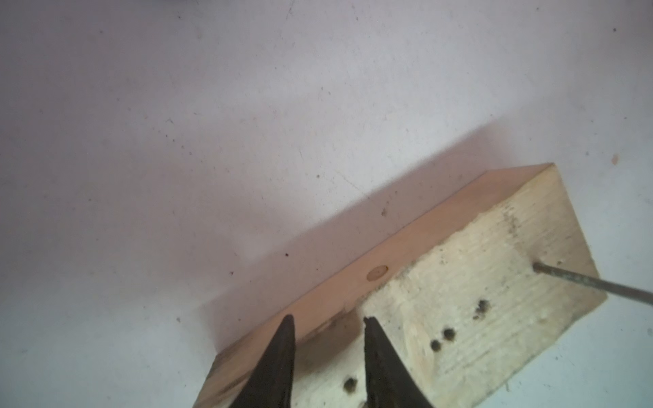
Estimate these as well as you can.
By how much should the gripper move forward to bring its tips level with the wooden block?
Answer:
The wooden block is 0.024 m ahead.
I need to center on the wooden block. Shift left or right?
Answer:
The answer is right.
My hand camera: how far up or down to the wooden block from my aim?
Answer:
0.015 m up in the wrist view.
